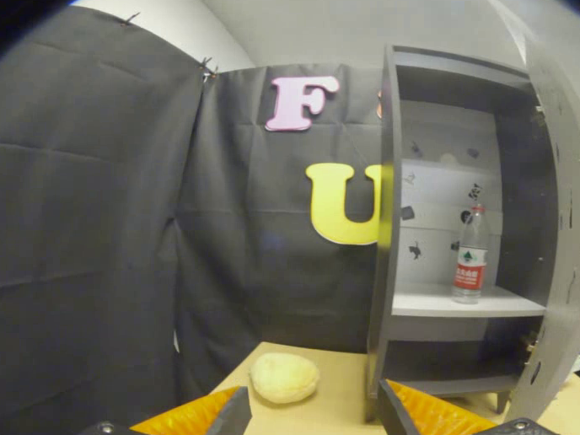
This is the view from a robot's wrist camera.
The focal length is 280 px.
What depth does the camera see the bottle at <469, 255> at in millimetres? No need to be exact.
457
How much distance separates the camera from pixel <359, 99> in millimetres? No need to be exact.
1023
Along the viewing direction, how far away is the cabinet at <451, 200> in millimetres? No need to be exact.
678
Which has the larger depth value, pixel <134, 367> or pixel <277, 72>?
pixel <277, 72>
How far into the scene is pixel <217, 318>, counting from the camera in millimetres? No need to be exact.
964
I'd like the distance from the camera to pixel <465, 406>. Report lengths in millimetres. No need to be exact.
407
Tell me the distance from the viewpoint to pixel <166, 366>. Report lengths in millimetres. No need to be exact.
789
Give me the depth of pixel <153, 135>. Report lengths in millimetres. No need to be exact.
893
